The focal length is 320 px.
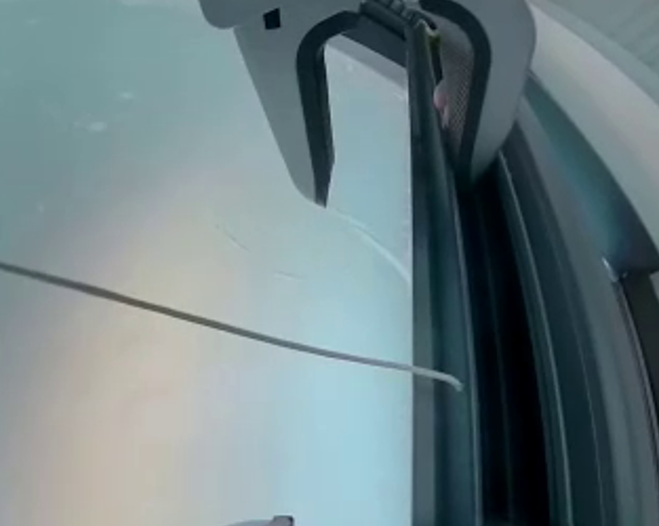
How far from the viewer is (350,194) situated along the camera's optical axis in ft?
0.781

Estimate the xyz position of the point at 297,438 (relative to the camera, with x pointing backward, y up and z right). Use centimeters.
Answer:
(-12.9, -7.8, -1.6)

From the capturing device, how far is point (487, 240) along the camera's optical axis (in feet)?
0.418

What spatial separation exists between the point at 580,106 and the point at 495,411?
674 mm

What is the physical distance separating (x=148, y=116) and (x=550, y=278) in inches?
9.33

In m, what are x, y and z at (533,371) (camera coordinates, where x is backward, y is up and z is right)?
(-0.089, -0.033, 0.069)

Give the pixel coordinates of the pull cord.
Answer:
(78, 287)

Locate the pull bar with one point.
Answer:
(436, 457)

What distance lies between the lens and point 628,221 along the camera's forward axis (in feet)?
1.656

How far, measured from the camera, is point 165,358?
0.415 ft

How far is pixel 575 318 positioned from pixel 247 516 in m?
0.149

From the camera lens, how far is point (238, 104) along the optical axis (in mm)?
239

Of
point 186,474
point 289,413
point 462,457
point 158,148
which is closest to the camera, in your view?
point 462,457

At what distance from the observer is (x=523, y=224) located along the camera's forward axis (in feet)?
0.395

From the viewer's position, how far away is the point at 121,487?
0.091m

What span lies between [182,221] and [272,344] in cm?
8.0

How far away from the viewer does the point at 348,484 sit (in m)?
0.124

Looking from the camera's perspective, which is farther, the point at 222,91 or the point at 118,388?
the point at 222,91

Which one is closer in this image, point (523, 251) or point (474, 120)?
point (523, 251)
